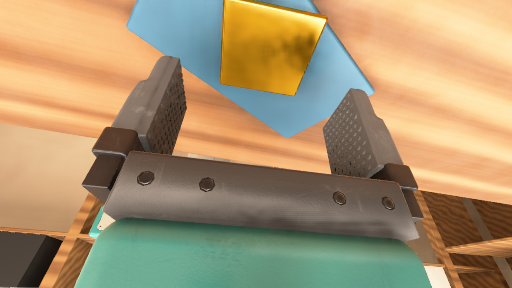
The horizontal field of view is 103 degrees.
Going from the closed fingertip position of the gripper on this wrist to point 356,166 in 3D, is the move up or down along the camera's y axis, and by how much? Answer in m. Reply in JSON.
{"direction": "down", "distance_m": 0.039}

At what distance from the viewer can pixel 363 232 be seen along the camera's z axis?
0.207 ft

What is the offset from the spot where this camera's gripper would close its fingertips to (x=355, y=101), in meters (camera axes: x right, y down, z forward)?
(0.050, 0.005, -0.016)

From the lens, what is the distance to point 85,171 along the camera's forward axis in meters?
1.269

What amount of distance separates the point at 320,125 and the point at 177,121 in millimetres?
143

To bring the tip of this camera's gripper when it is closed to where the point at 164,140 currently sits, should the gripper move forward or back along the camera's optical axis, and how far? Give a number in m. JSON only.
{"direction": "back", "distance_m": 0.030}

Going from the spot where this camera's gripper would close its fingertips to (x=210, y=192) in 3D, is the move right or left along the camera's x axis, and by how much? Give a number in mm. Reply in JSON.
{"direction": "left", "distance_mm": 18}

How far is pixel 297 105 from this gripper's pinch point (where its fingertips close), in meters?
0.058

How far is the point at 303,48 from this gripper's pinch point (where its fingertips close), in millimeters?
42

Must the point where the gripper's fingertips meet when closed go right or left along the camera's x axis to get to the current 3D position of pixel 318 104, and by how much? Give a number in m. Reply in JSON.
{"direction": "right", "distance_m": 0.049}

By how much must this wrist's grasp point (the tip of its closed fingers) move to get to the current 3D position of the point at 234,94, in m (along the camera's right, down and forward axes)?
(-0.022, -0.012, 0.041)

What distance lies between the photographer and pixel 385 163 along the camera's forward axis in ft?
0.293

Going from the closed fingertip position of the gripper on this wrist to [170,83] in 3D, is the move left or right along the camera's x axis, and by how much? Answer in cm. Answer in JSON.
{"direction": "left", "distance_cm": 4.5}

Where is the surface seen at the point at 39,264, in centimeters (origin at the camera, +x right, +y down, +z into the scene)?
(-78.8, 43.9, 75.2)

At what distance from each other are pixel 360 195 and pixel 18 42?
23.8cm

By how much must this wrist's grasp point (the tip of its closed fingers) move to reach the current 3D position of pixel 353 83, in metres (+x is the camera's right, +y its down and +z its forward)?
(0.070, -0.018, 0.028)

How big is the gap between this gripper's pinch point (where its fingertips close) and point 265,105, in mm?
50

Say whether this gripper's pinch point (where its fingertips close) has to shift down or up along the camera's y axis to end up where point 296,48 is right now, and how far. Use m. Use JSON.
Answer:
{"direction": "up", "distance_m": 0.033}

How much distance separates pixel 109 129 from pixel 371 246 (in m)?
0.094

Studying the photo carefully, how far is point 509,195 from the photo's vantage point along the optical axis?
1.078 feet
